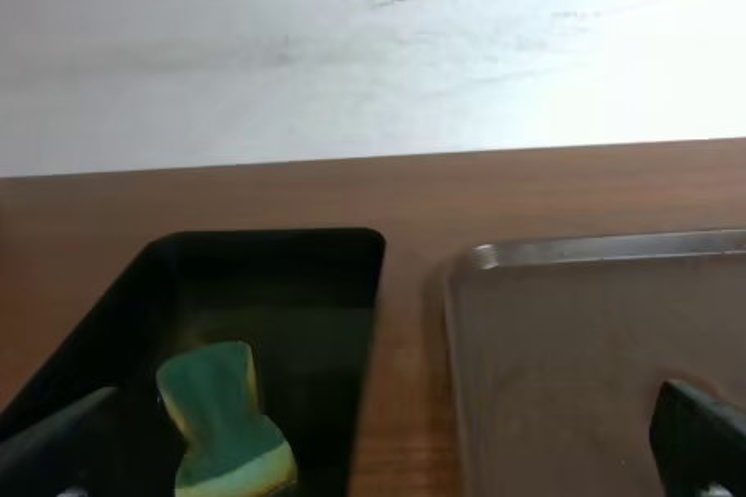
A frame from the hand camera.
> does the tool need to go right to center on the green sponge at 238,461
No.
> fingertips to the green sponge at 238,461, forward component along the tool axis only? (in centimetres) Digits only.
10.4
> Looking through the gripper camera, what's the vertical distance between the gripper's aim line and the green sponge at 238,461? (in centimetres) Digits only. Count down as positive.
13.7
